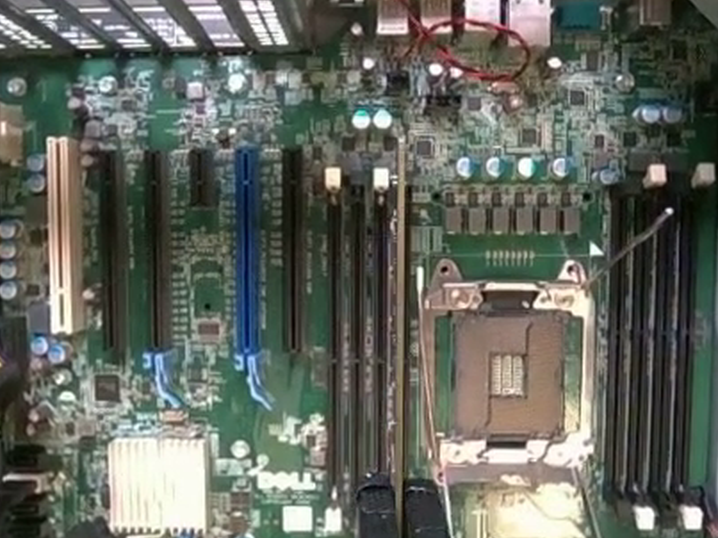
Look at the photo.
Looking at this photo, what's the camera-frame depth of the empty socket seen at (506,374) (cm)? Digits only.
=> 31.4
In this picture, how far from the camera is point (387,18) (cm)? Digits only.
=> 29.5
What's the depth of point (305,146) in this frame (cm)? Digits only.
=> 31.3
